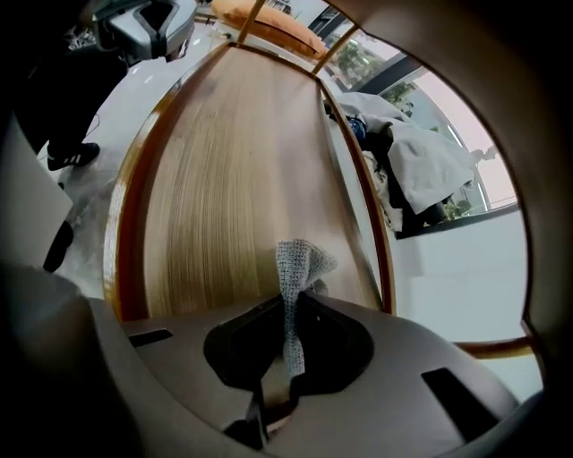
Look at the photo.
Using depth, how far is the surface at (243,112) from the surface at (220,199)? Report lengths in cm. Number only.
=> 13.3
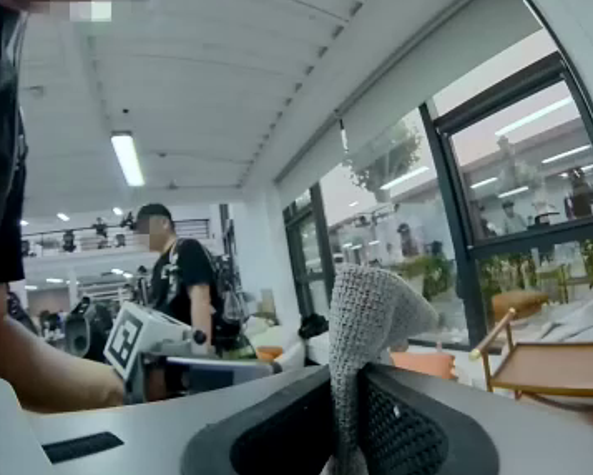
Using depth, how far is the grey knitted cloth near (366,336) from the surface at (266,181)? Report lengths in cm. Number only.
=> 365.1
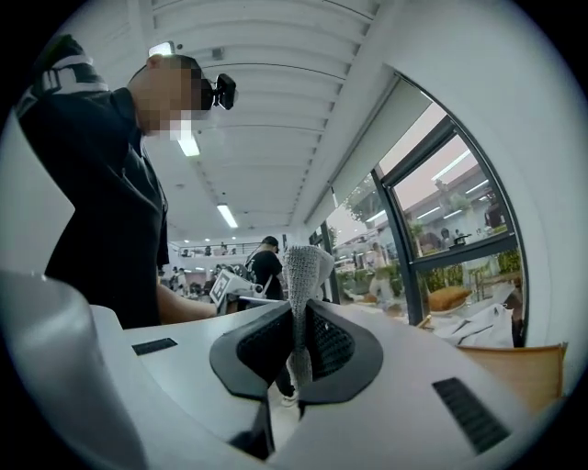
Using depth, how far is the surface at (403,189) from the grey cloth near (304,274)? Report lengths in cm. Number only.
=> 141.2
